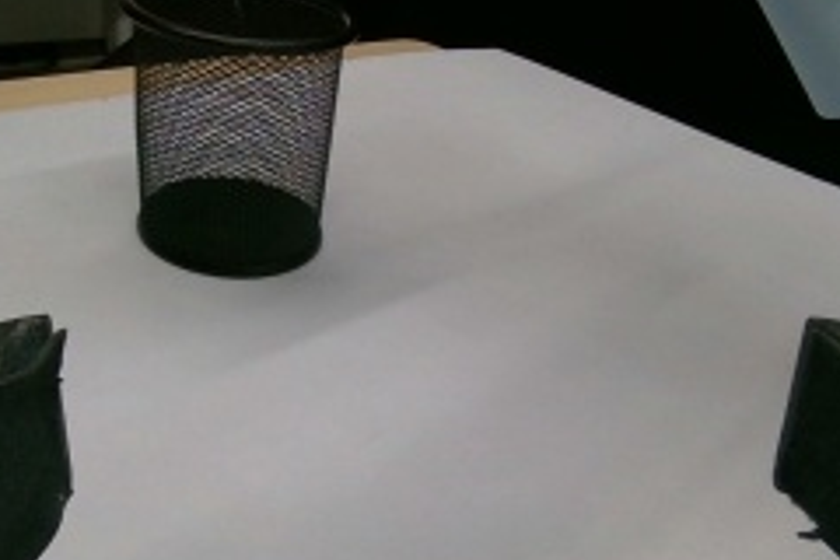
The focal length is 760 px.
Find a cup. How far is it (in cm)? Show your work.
Position in the image: (236, 120)
Endpoints: (138, 126), (334, 126)
Apparent span = 334 - 138 = 196 px
Actual span: about 7.6 cm
Depth = focal length * actual span / apparent span = 760 * 7.6 / 196 = 29.5 cm
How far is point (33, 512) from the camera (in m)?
0.080
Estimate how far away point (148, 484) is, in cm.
22.4
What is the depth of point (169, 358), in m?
0.271
